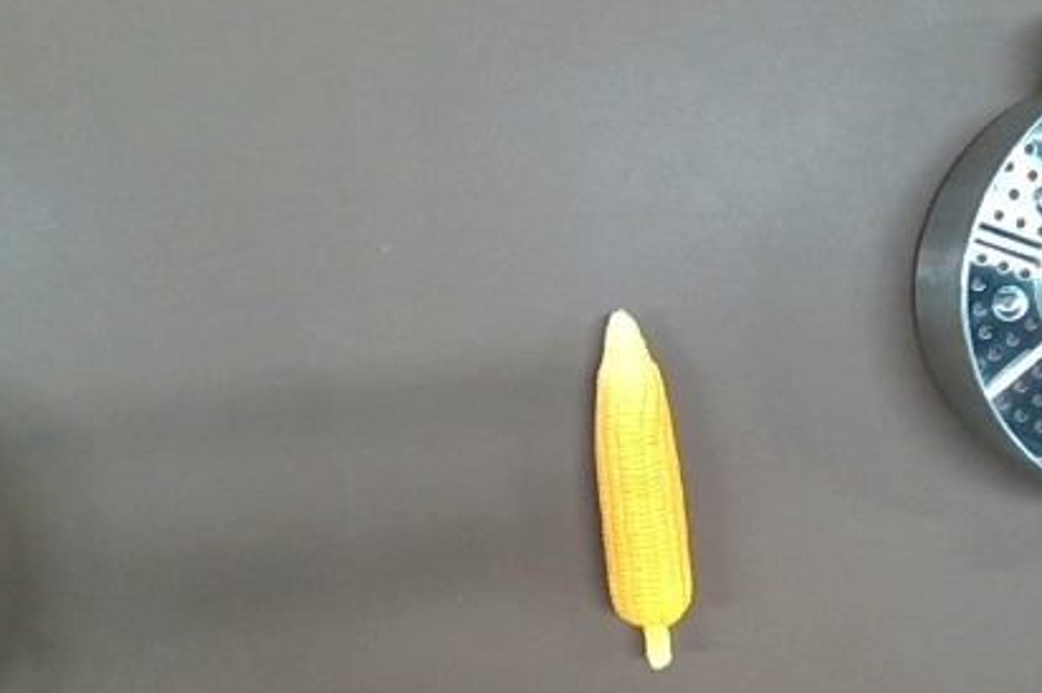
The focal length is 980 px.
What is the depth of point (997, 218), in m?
0.562
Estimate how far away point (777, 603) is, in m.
0.602
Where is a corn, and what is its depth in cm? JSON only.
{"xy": [638, 461], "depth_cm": 55.0}
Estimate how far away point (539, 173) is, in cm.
55.8
